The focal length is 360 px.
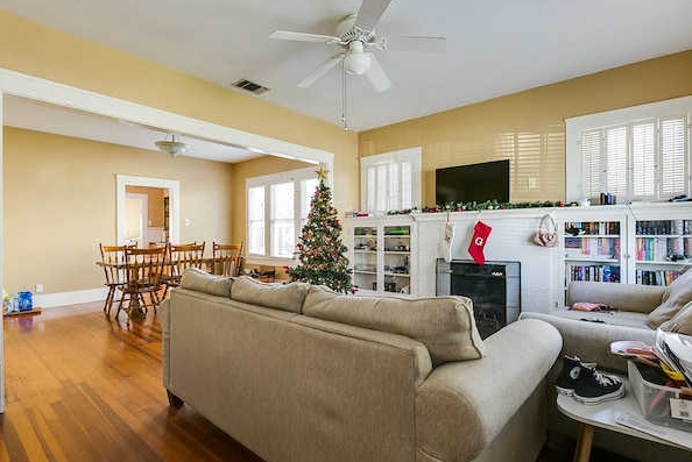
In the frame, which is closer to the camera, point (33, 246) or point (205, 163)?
point (33, 246)

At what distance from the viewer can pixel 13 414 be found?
2.35 metres

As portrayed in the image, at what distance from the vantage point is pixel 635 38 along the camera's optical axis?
3217mm

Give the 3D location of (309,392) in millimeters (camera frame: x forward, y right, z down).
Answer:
(1479, -148, 659)

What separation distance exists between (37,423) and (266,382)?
1.69 metres

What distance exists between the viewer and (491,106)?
4.67m

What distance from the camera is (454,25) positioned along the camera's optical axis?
2981 millimetres

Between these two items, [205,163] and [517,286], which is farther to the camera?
[205,163]

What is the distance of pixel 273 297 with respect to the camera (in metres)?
1.80

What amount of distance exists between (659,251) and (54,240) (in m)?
8.04

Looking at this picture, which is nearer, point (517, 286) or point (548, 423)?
point (548, 423)

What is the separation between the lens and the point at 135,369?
10.0 ft

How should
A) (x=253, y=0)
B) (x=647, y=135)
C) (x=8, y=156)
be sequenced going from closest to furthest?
(x=253, y=0), (x=647, y=135), (x=8, y=156)

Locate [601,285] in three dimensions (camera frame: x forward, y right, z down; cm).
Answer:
(325, 234, 50)

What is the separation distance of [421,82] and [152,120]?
291 centimetres

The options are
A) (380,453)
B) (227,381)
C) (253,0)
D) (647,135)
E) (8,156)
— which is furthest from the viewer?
(8,156)

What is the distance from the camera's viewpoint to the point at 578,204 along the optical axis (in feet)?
12.9

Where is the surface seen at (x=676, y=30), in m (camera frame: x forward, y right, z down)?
(3.08, 2.91, -1.77)

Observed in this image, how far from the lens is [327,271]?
15.1 feet

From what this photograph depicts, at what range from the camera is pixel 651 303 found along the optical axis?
2901mm

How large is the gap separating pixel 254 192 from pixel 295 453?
6689 millimetres

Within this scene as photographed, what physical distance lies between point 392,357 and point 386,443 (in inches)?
11.7

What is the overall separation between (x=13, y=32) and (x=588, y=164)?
5.53m
